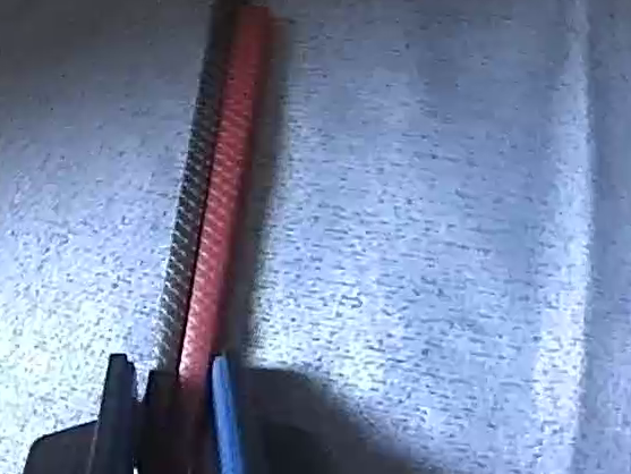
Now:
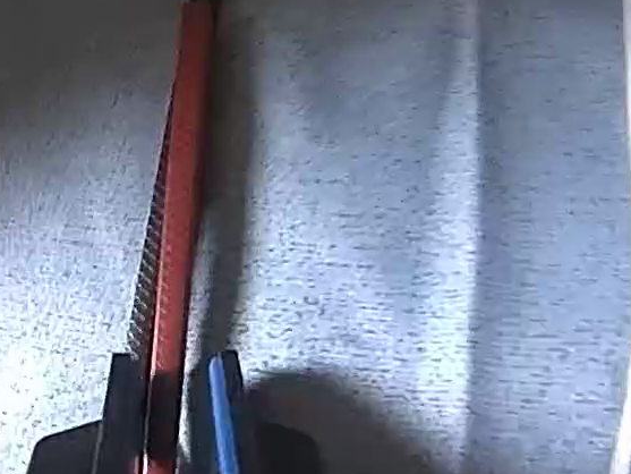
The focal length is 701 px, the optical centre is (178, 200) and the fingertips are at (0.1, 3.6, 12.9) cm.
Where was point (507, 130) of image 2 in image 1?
[613, 129]
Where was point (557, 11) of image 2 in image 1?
out of view
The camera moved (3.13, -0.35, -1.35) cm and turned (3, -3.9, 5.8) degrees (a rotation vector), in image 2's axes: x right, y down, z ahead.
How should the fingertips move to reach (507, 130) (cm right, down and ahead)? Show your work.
In image 1: (613, 129)
Lens distortion: too large to triangulate
Depth by eye ≈ 13.8 cm
Right of the camera ≈ 7.1 cm
Down from the camera ≈ -1.5 cm
Offset = (right, down, depth) - fingertips = (7.1, -1.5, 13.8) - (0.1, 3.6, 12.9) = (7.0, -5.1, 0.9) cm
Would the fingertips close on that exact spot? no
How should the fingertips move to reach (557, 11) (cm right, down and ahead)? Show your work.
In image 1: out of view, so can't triangulate
Depth by eye ≈ 14.5 cm
Right of the camera ≈ 9.1 cm
Down from the camera ≈ -4.5 cm
Offset = (right, down, depth) - fingertips = (9.1, -4.5, 14.5) - (0.1, 3.6, 12.9) = (9.0, -8.1, 1.6) cm
Would the fingertips close on that exact spot? no
